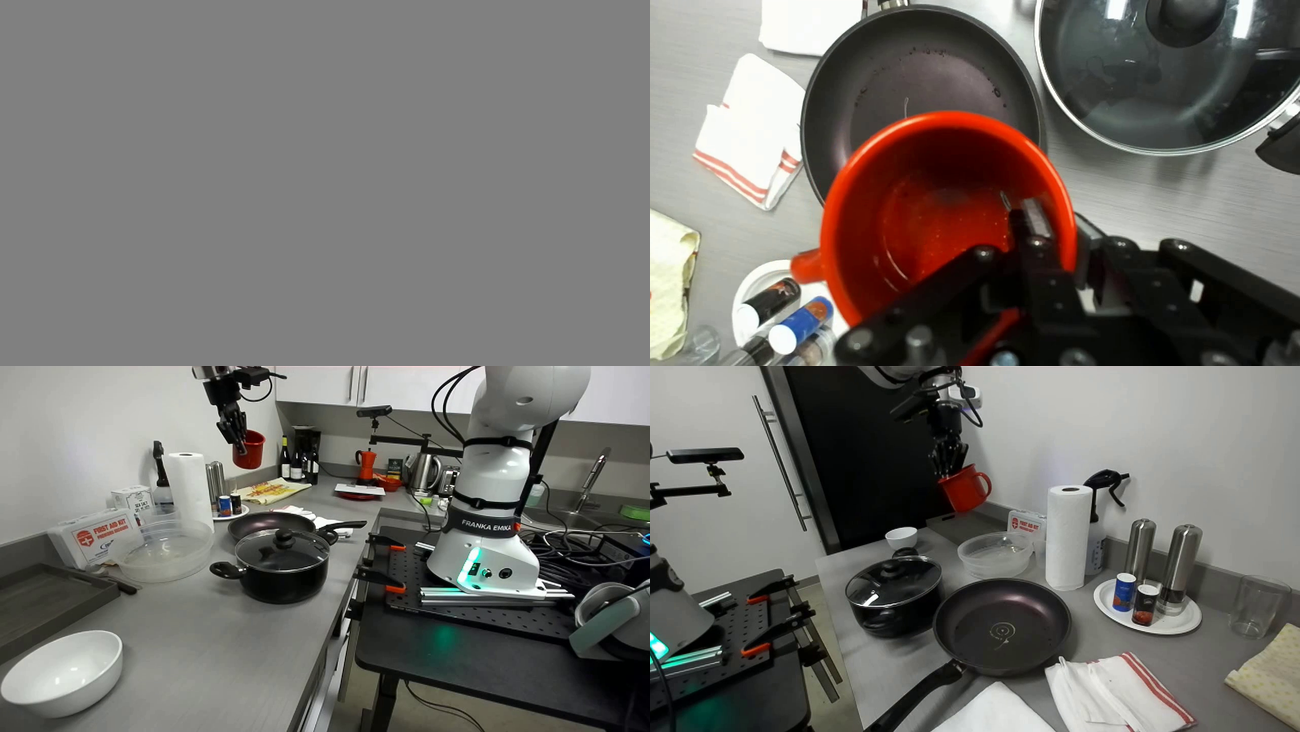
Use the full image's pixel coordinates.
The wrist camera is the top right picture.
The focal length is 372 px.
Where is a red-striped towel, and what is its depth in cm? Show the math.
Pixel: (746, 142)
Edges: (724, 182), (793, 80)
Size in pixels = sqrt((793 - 724)^2 + (182 - 80)^2) = 123 px
True size: about 19.2 cm
Distance from the camera = focal length * true size / size in pixels = 372 * 19.2 / 123 = 58.1 cm
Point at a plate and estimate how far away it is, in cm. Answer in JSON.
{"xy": [763, 273], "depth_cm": 57.3}
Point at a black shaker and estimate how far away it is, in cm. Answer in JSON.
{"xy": [772, 300], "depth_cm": 51.7}
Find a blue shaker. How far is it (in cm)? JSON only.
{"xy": [801, 322], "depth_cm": 48.7}
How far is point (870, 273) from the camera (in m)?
0.173
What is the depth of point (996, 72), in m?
0.467
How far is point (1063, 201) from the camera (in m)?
0.144
